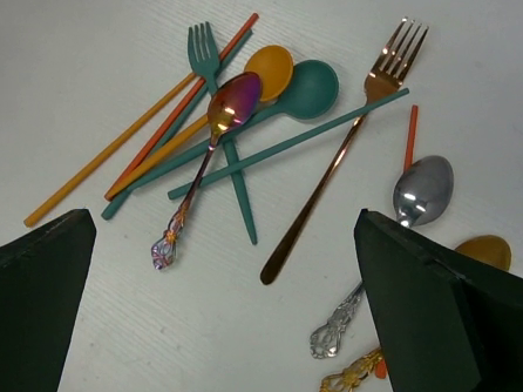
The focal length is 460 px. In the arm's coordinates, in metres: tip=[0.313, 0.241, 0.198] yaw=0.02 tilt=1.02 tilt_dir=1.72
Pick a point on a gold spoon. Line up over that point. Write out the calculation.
Gold spoon: pixel (483, 251)
Where the gripper would land: (283, 221)
Offset right in the picture ≈ 0.130 m
Offset up in the picture ≈ -0.021 m
Picture right, in the arm's axes = (cos(yaw), sin(yaw)) = (cos(0.02), sin(0.02)) = (1.000, 0.020)
Picture up, in the arm's axes = (-sin(yaw), cos(yaw)) = (-0.020, 1.000)
Move = offset right × picture right + offset up × picture up = 0.130 × (1.000, 0.020) + (-0.021) × (-0.020, 1.000) = (0.130, -0.018) m
New position = tip + move = (0.313, 0.241) + (0.130, -0.018) = (0.443, 0.223) m
Length of the move = √(0.130² + (-0.018)²) = 0.131 m
Lined up before the move (within 0.02 m)? 0.131 ≥ 0.02, so no
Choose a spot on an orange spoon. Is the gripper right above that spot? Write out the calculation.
Orange spoon: pixel (269, 69)
Where the gripper would land: (283, 221)
Offset right in the picture ≈ -0.007 m
Offset up in the picture ≈ 0.110 m
Picture right, in the arm's axes = (cos(yaw), sin(yaw)) = (cos(0.02), sin(0.02)) = (1.000, 0.020)
Picture up, in the arm's axes = (-sin(yaw), cos(yaw)) = (-0.020, 1.000)
Move = offset right × picture right + offset up × picture up = -0.007 × (1.000, 0.020) + 0.110 × (-0.020, 1.000) = (-0.009, 0.110) m
New position = tip + move = (0.313, 0.241) + (-0.009, 0.110) = (0.304, 0.351) m
Length of the move = √((-0.009)² + 0.110²) = 0.110 m
Lined up (within 0.02 m)? 0.110 ≥ 0.02, so no
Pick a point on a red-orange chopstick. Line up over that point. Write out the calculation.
Red-orange chopstick: pixel (412, 135)
Where the gripper would land: (283, 221)
Offset right in the picture ≈ 0.091 m
Offset up in the picture ≈ 0.058 m
Picture right, in the arm's axes = (cos(yaw), sin(yaw)) = (cos(0.02), sin(0.02)) = (1.000, 0.020)
Picture up, in the arm's axes = (-sin(yaw), cos(yaw)) = (-0.020, 1.000)
Move = offset right × picture right + offset up × picture up = 0.091 × (1.000, 0.020) + 0.058 × (-0.020, 1.000) = (0.090, 0.060) m
New position = tip + move = (0.313, 0.241) + (0.090, 0.060) = (0.403, 0.301) m
Length of the move = √(0.090² + 0.060²) = 0.108 m
Lined up before the move (within 0.02 m)? 0.108 ≥ 0.02, so no
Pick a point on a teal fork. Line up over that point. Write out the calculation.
Teal fork: pixel (203, 52)
Where the gripper would land: (283, 221)
Offset right in the picture ≈ -0.056 m
Offset up in the picture ≈ 0.128 m
Picture right, in the arm's axes = (cos(yaw), sin(yaw)) = (cos(0.02), sin(0.02)) = (1.000, 0.020)
Picture up, in the arm's axes = (-sin(yaw), cos(yaw)) = (-0.020, 1.000)
Move = offset right × picture right + offset up × picture up = -0.056 × (1.000, 0.020) + 0.128 × (-0.020, 1.000) = (-0.059, 0.127) m
New position = tip + move = (0.313, 0.241) + (-0.059, 0.127) = (0.254, 0.368) m
Length of the move = √((-0.059)² + 0.127²) = 0.140 m
Lined up before the move (within 0.02 m)? 0.140 ≥ 0.02, so no
